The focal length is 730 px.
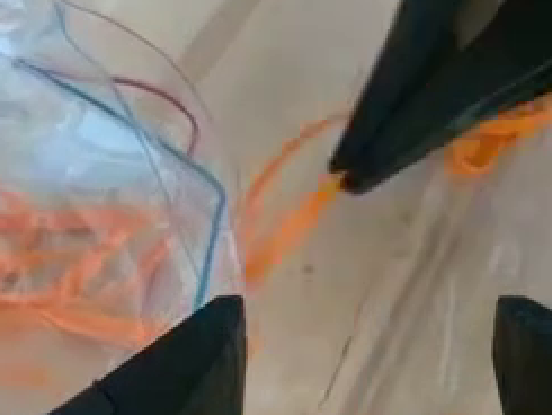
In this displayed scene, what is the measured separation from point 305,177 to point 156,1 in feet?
0.29

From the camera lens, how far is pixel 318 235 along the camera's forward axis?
24.2 centimetres

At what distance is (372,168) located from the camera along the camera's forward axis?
198 millimetres

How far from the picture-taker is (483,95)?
7.20 inches

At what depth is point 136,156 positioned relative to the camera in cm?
24.4

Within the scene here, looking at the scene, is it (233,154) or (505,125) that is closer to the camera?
(233,154)

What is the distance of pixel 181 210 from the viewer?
238 mm

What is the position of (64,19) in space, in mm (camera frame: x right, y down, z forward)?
(-76, -68, 265)

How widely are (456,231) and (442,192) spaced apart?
0.049ft

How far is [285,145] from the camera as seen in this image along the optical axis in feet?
0.84

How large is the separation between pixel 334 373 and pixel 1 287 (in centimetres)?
10.3

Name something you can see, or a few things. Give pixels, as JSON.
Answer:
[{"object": "clear bag", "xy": [12, 267]}]

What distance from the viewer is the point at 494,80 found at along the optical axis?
0.18m

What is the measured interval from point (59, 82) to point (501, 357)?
0.659ft

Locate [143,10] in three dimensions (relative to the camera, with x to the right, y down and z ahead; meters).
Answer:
(-0.049, -0.073, 0.272)

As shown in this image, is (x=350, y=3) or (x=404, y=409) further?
(x=350, y=3)

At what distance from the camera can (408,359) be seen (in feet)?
0.75

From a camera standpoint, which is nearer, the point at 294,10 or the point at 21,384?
the point at 21,384
